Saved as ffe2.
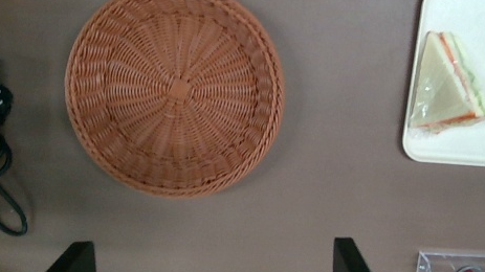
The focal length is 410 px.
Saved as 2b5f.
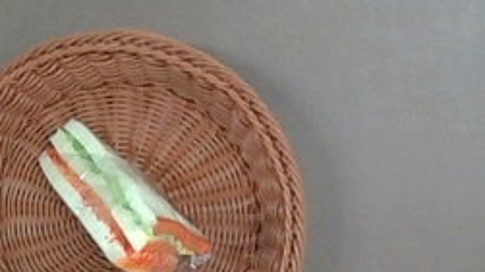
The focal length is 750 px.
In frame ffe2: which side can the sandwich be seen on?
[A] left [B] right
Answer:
B
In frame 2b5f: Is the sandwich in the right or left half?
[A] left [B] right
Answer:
A
